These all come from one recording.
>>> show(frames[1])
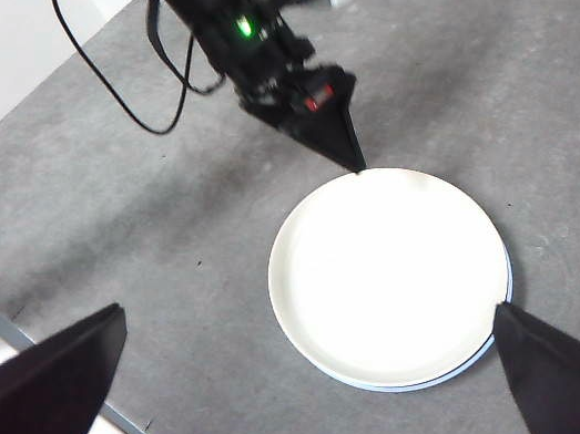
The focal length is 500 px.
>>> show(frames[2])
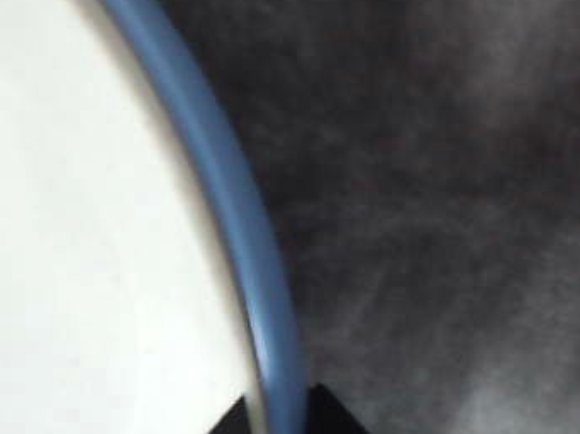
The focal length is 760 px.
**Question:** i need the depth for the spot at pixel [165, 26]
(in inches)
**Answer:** about 4.1 inches

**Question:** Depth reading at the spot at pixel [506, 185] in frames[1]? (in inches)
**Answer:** about 18.7 inches

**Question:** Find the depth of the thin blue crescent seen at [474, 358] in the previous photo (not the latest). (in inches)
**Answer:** about 15.1 inches

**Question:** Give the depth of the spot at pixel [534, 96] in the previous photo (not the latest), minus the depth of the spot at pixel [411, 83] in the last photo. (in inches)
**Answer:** 15.8 inches

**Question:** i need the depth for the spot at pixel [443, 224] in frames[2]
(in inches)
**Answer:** about 4.9 inches

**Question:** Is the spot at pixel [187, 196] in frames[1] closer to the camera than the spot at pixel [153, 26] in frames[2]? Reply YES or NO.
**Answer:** NO

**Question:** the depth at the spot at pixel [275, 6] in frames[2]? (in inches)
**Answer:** about 5.0 inches

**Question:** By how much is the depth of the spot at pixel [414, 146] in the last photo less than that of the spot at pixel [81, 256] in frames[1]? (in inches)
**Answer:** 18.1 inches

